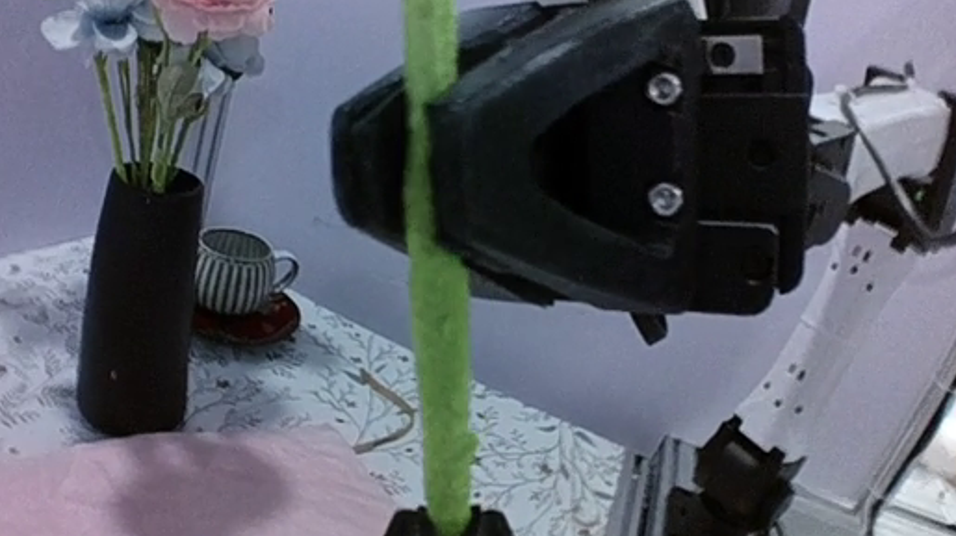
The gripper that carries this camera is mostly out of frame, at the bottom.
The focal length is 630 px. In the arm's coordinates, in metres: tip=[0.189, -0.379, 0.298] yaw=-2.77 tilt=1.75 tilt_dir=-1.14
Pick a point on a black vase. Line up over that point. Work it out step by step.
Black vase: pixel (138, 323)
Where the gripper would land: (449, 534)
Error right in the image ≈ -0.181 m
Error up in the image ≈ 0.306 m
Image right, in the arm's axes = (cos(yaw), sin(yaw)) = (cos(-2.77), sin(-2.77)) = (-0.932, -0.363)
Image up, in the arm's axes = (-sin(yaw), cos(yaw)) = (0.363, -0.932)
Move = error right × image right + error up × image up = -0.181 × (-0.932, -0.363) + 0.306 × (0.363, -0.932) = (0.280, -0.219) m
Goal = tip + move = (0.189, -0.379) + (0.280, -0.219) = (0.469, -0.598) m
Length of the move = √(0.280² + (-0.219)²) = 0.355 m
Lined up before moving (within 0.02 m)? 0.355 ≥ 0.02, so no
